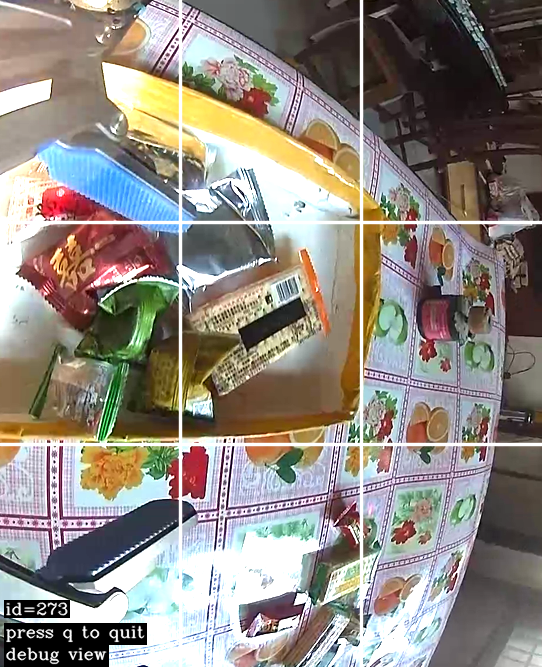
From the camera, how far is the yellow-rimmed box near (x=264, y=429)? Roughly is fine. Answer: 9 in
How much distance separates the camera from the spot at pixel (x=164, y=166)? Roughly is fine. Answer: 7 in
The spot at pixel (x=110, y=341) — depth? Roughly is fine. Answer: 7 in
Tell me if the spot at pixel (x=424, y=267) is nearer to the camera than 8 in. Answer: no
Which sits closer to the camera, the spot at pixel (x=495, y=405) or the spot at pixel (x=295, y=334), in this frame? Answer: the spot at pixel (x=295, y=334)
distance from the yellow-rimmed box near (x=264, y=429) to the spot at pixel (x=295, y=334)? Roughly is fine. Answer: 3 in
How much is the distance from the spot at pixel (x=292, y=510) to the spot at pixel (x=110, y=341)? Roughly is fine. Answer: 8 in
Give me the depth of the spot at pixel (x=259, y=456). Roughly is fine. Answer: 10 in
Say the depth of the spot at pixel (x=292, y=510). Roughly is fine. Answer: 11 in
